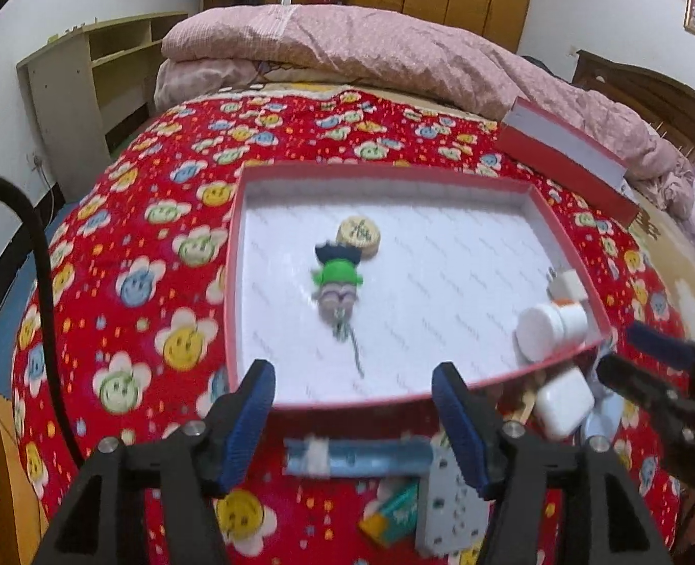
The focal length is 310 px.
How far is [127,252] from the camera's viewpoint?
19.5cm

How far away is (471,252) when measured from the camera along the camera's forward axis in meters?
0.242

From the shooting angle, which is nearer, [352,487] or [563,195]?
[352,487]

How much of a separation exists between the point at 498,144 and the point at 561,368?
375 mm

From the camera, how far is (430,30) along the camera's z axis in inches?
23.70

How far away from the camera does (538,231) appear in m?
0.271

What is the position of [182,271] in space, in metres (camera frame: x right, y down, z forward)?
(-0.113, -0.008, 0.193)

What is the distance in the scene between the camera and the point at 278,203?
0.239 meters

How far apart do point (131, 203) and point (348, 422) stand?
25.8 centimetres

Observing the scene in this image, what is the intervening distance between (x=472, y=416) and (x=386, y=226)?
185mm

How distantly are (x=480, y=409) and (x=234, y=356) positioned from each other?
0.119 meters

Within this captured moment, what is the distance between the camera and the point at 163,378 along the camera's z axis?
155mm

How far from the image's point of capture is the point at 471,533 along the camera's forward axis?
0.120 metres

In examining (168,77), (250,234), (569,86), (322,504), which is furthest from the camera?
(569,86)

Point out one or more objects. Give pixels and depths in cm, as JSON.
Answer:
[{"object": "grey power strip", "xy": [448, 511], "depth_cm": 12.4}, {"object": "small green packet", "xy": [391, 511], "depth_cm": 12.8}, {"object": "blue tube", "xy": [360, 455], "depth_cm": 14.1}, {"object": "red box", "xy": [385, 173], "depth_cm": 24.6}, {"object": "flowery bedspread", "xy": [160, 253], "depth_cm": 19.6}]

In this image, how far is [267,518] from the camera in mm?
125

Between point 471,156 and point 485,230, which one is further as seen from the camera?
point 471,156

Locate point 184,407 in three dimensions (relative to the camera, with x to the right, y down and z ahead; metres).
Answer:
(-0.092, 0.070, 0.149)
